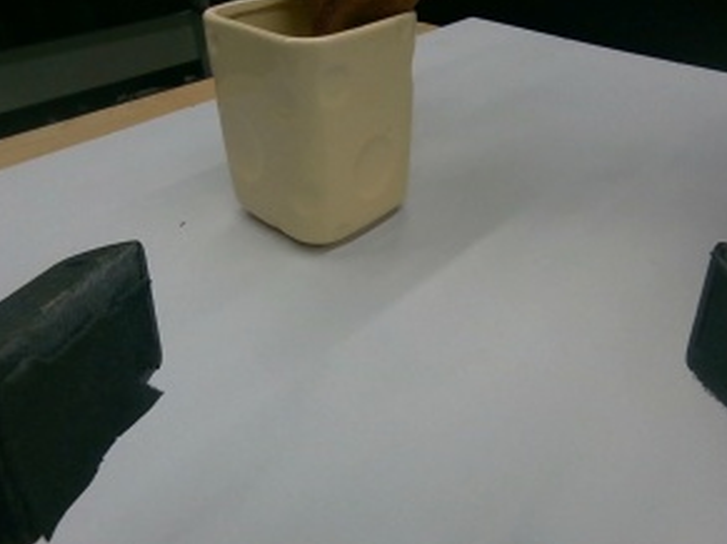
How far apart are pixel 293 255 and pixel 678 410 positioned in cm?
19.5

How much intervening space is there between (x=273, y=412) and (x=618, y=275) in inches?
7.46

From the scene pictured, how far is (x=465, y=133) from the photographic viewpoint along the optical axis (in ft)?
1.360

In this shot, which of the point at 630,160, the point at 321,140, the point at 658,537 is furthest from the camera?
the point at 630,160

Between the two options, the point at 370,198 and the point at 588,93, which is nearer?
the point at 370,198

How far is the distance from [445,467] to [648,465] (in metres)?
0.075

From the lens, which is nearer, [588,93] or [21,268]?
[21,268]

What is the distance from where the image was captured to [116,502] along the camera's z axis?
7.30 inches

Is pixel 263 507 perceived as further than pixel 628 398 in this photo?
No

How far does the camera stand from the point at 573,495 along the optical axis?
18.5cm

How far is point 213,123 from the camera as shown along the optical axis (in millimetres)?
431

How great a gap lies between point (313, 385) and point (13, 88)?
1.663 m

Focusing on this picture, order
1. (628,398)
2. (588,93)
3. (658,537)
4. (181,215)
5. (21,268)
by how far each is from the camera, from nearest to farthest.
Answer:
(658,537), (628,398), (21,268), (181,215), (588,93)

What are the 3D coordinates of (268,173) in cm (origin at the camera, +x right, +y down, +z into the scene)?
(-4.8, -5.0, 28.0)

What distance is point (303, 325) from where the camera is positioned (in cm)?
25.3

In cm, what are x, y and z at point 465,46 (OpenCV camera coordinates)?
(11.1, -24.3, 58.2)

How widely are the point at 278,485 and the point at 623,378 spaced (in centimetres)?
14.8

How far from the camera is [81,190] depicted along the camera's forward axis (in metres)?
0.349

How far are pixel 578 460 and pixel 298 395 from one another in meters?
0.110

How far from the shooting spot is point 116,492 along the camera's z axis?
18.8 cm

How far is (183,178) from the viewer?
36.1cm

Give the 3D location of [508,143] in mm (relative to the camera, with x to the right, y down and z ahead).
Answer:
(108, -96, 401)

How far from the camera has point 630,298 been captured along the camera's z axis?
0.266 metres
